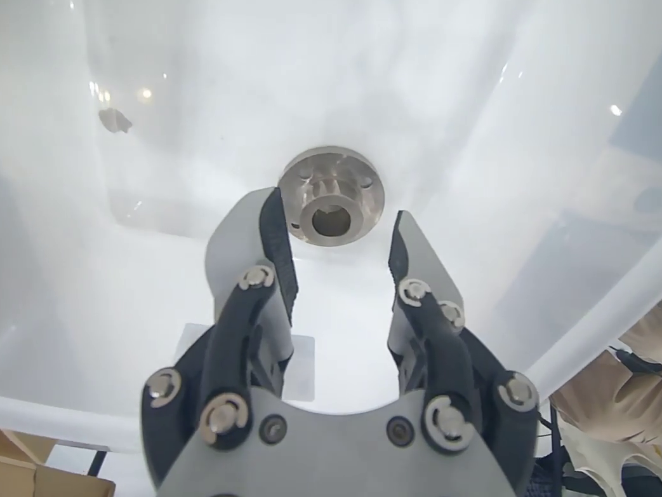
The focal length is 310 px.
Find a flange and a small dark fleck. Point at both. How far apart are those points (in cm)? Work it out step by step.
Flange: at (331, 196), depth ≈ 13.8 cm
Small dark fleck: at (114, 120), depth ≈ 13.2 cm
Offset across the image ≈ 10.2 cm
Depth offset = 13.8 - 13.2 = 0.6 cm
Distance = √(offset across the image² + depth offset²) = √(10.2² + 0.6²) = 10.2 cm
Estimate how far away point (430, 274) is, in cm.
10.2
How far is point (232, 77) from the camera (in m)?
0.126
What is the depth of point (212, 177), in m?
0.150
